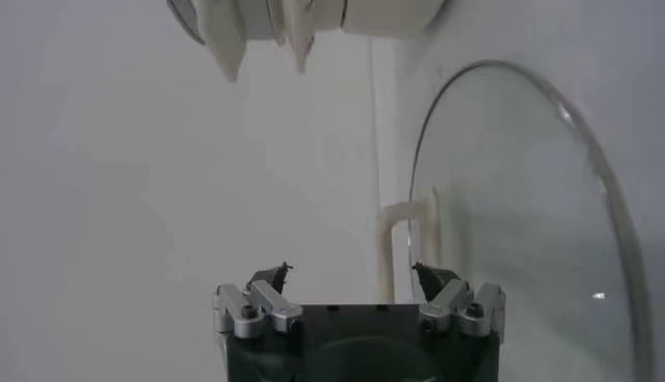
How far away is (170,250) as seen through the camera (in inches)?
22.92

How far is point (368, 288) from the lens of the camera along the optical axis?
61.7cm

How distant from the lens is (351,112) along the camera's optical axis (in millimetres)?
634

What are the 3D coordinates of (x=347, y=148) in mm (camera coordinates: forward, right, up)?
(630, 25, 80)

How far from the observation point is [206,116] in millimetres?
603

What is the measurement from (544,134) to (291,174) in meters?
0.47

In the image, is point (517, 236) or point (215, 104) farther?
point (215, 104)

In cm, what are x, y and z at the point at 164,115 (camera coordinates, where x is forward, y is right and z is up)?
(59.5, -29.7, 13.4)

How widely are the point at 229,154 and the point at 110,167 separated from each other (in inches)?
7.84

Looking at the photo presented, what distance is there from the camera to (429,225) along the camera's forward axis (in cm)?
34.5

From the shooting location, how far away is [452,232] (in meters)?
0.30

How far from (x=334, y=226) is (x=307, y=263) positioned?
8.0cm

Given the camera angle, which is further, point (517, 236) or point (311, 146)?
point (311, 146)

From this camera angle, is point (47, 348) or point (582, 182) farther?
point (47, 348)

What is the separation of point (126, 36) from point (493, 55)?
62.5 centimetres

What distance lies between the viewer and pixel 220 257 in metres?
0.59

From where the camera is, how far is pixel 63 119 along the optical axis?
22.60 inches

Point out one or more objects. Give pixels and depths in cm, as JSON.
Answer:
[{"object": "lid", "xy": [520, 217], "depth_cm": 20.5}]
